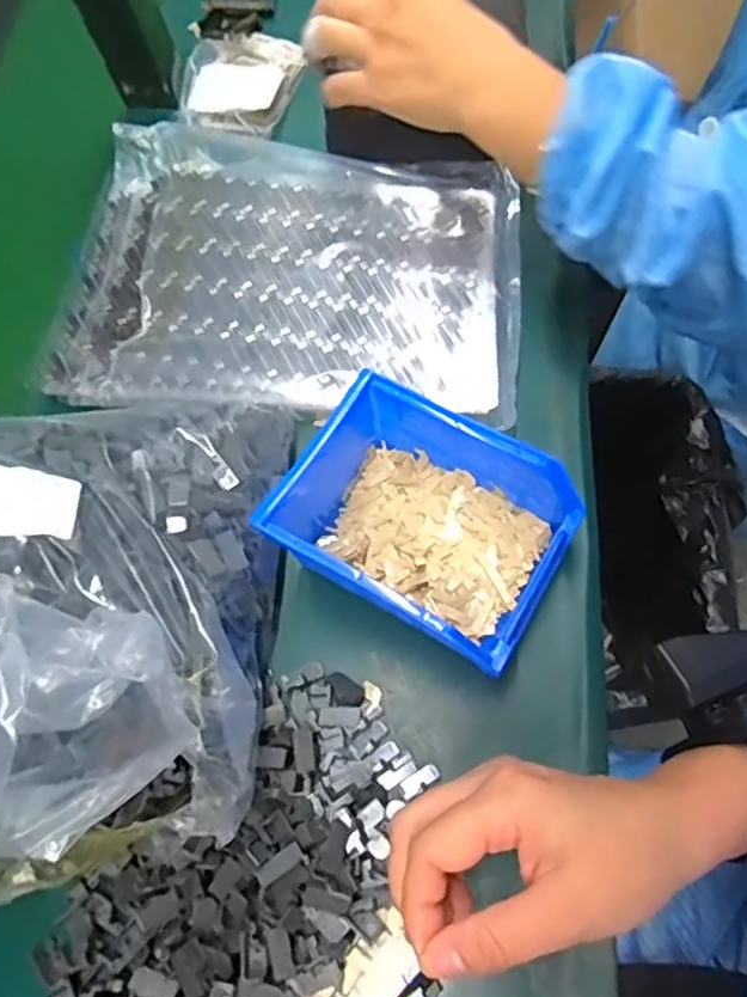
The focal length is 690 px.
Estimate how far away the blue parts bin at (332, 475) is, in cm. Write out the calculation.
Opposite edges: (311, 441), (549, 582)
Real size: about 14.8 cm
Size in the image = sqrt((549 - 311)^2 + (582 - 441)^2) = 277 px
Depth = focal length * real size / size in the image = 690 * 14.8 / 277 = 36.9 cm
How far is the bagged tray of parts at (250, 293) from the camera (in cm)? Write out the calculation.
Opposite edges: (78, 263), (521, 287)
Real size: about 30.3 cm
Size in the image = sqrt((521 - 78)^2 + (287 - 263)^2) = 444 px
Depth = focal length * real size / size in the image = 690 * 30.3 / 444 = 47.1 cm
